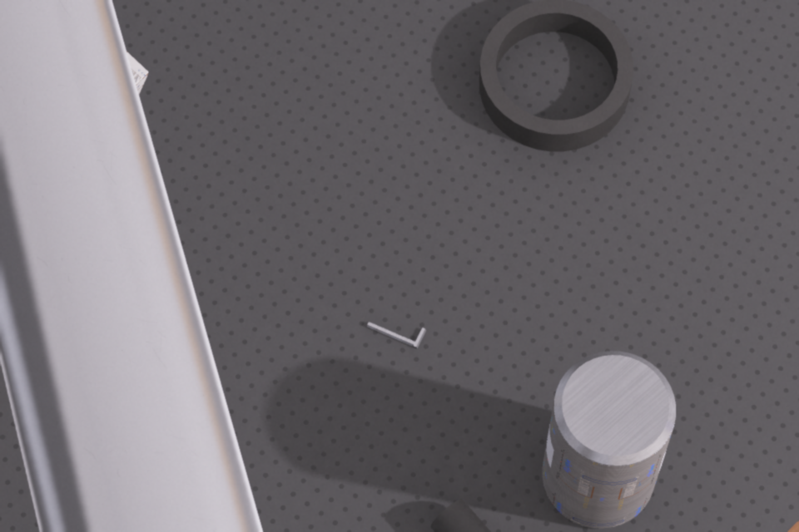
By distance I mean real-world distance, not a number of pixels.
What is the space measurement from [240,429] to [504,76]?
0.940 feet

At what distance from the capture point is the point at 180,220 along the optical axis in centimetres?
142.3

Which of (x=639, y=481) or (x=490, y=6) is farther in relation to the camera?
(x=490, y=6)

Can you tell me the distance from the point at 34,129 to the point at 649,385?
18.72 inches

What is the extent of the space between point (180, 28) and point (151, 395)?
2.249 ft

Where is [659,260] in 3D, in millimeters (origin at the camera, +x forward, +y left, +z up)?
(1412, -159, 3)

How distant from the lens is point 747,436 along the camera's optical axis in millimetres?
1367

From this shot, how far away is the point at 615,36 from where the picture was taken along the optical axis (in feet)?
4.75

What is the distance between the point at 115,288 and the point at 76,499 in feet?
0.27

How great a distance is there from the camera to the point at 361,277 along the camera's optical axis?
1408 mm

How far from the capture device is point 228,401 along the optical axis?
1.38 m

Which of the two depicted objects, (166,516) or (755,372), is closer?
(166,516)

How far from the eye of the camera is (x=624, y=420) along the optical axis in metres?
1.24

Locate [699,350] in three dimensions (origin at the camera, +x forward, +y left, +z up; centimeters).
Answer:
(138.9, -18.0, -5.1)

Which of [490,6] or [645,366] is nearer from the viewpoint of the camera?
[645,366]

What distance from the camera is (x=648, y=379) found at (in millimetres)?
1251

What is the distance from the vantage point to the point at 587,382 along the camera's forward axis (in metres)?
1.25
